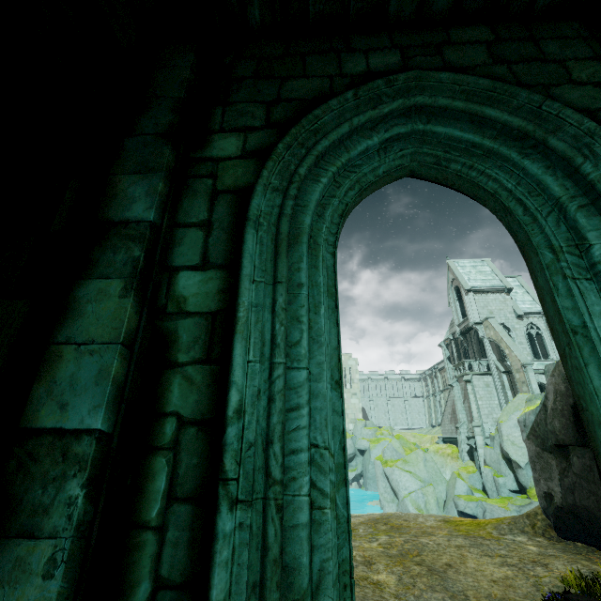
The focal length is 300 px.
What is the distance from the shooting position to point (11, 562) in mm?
1033

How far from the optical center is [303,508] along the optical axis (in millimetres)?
1288

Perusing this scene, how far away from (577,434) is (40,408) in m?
11.8

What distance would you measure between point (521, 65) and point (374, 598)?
8451 millimetres

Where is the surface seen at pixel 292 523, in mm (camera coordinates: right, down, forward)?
(-34, 940, 1267)

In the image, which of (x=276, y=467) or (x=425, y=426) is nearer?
(x=276, y=467)

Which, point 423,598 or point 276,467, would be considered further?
point 423,598

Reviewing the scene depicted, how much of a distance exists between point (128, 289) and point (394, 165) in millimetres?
2014

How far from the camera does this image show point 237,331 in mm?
1430

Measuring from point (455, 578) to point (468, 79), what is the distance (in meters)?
9.58

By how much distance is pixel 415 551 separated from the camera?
8.39m

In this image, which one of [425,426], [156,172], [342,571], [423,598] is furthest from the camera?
[425,426]

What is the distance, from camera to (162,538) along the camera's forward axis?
1.15 metres

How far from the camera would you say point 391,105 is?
214 centimetres

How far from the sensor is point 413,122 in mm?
2238

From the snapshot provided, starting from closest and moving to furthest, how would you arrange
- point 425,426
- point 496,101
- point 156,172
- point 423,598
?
point 156,172, point 496,101, point 423,598, point 425,426

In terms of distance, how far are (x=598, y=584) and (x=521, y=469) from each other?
71.2 feet

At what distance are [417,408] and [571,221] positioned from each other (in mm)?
70906

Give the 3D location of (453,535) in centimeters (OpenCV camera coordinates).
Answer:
(486, 750, 958)

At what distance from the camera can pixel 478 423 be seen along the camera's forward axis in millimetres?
29938

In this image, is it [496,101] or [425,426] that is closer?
[496,101]

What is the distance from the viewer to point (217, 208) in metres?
1.81

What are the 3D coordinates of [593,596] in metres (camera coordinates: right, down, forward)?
(5.53, 5.60, 5.68)
